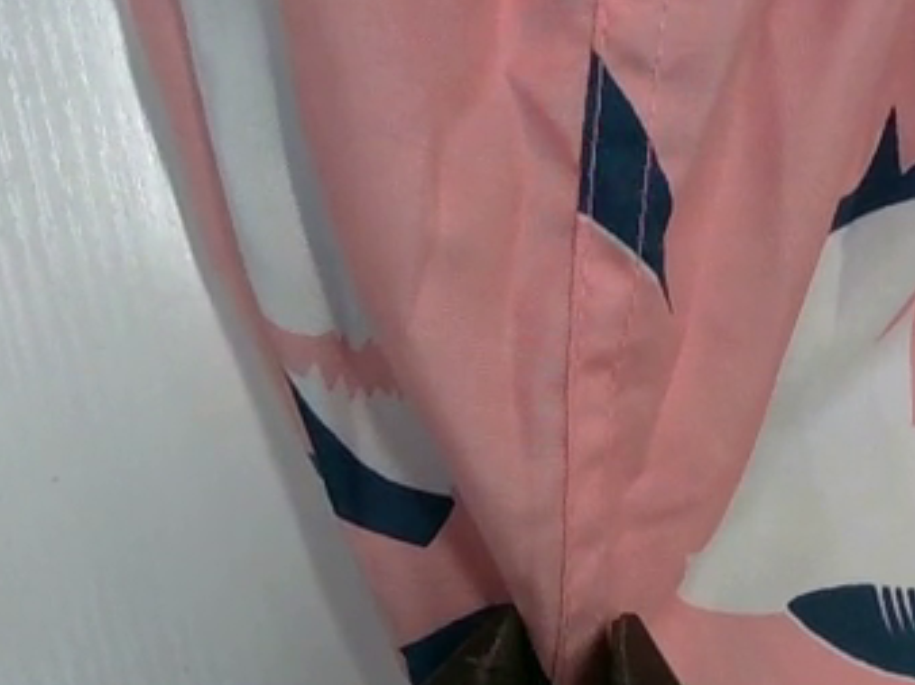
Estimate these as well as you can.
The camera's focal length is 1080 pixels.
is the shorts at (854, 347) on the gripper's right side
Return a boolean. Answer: true
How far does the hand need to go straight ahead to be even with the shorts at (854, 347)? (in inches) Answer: 2.1 in
